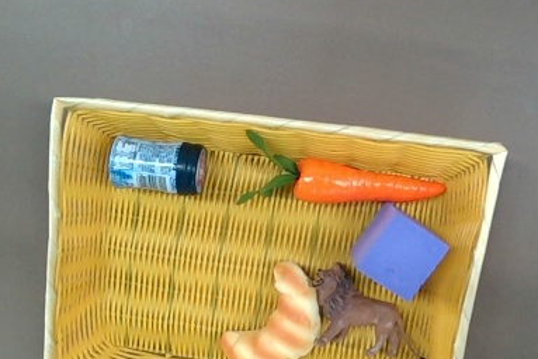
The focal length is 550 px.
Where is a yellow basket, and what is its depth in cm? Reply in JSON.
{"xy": [155, 272], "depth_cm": 54.8}
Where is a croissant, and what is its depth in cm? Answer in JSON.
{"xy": [271, 347], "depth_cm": 52.3}
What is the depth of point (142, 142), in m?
0.488
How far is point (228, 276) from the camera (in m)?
0.547
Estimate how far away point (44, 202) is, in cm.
54.2
